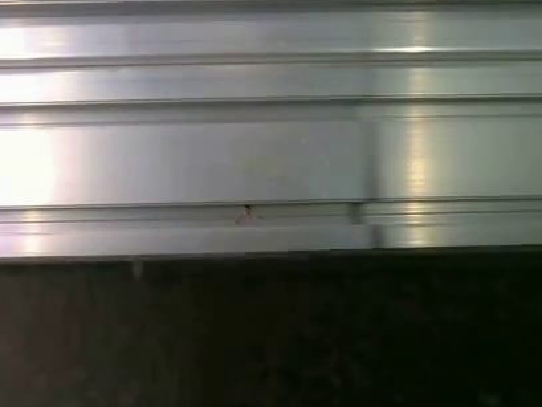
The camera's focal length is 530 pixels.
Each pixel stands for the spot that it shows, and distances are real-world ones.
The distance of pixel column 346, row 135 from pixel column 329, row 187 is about 22 mm.
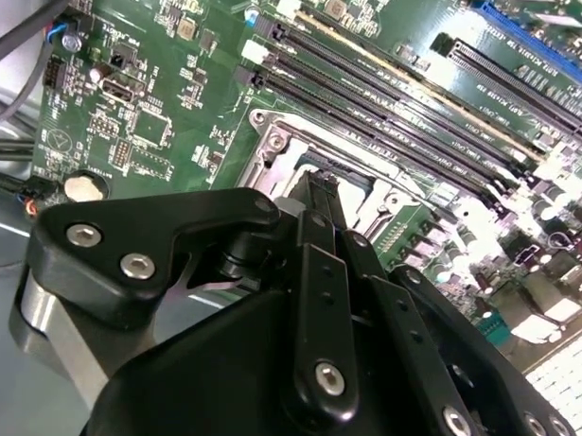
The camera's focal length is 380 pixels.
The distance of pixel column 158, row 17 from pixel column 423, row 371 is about 165 mm.
